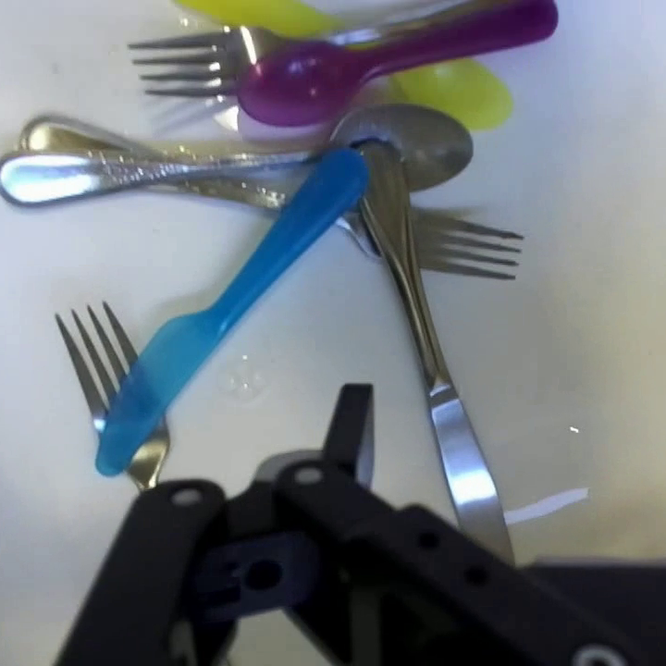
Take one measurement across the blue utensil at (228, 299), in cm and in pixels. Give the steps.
Actual size: about 16.6 cm
Opposite edges: (98, 450), (356, 153)
Apparent size = sqrt((356 - 98)^2 + (450 - 153)^2) = 393 px
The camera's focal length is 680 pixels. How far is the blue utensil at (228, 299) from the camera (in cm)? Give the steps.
Distance from the camera = focal length * actual size / apparent size = 680 * 16.6 / 393 = 28.7 cm
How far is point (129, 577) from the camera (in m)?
0.09
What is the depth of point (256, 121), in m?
0.29
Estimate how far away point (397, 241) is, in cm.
31.2
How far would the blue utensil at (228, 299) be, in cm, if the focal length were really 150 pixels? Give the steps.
Distance from the camera = focal length * actual size / apparent size = 150 * 16.6 / 393 = 6.3 cm
